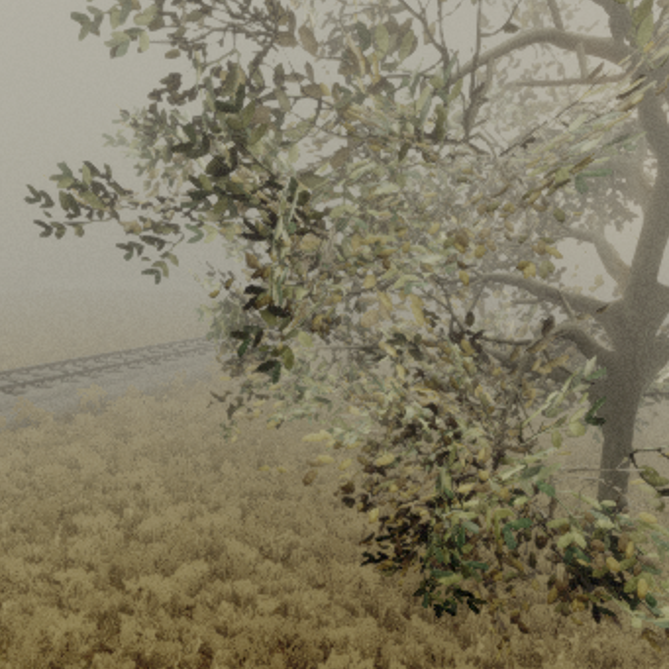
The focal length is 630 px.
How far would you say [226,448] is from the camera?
46.8 feet

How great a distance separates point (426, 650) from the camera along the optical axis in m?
7.84

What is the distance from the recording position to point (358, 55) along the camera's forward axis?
581 cm

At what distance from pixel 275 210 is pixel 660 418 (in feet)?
69.5

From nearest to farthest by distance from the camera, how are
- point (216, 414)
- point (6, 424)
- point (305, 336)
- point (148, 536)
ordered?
point (305, 336), point (148, 536), point (6, 424), point (216, 414)

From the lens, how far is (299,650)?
731 centimetres

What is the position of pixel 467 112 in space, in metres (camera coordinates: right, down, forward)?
(1.17, -2.00, 6.75)

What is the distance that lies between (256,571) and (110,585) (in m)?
2.34

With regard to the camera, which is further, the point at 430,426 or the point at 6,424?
the point at 6,424

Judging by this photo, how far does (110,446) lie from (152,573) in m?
5.96

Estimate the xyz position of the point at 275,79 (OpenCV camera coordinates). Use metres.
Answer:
(-0.62, -2.34, 6.47)

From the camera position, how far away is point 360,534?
10854 millimetres

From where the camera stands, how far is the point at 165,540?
9941 millimetres

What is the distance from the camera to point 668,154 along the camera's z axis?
9.92m

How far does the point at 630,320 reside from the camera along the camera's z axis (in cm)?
1023

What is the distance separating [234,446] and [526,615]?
744 centimetres

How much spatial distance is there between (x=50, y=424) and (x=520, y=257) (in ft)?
36.8

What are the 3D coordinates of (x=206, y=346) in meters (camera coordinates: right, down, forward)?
(-5.45, 0.57, 26.28)

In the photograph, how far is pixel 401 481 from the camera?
6.77m

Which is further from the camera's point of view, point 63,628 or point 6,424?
point 6,424

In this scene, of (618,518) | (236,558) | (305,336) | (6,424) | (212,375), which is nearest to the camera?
(305,336)

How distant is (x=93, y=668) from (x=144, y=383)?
1429 cm

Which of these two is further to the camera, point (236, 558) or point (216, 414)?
point (216, 414)
